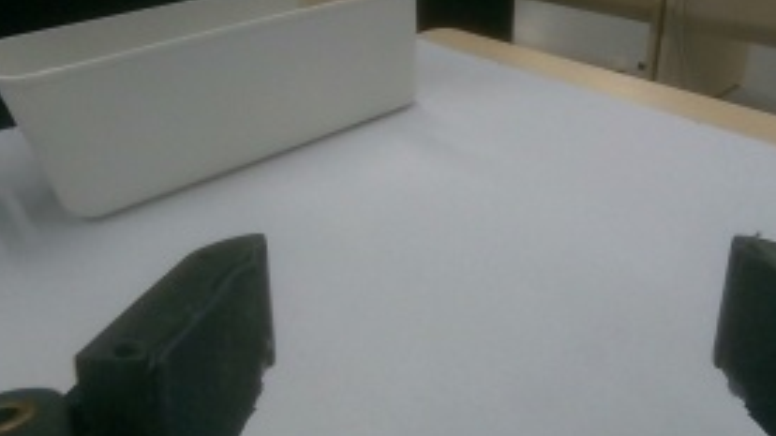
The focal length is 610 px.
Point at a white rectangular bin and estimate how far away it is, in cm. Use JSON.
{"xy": [158, 94], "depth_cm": 35.8}
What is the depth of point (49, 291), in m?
0.32
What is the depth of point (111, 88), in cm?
34.0
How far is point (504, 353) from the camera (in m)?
0.26
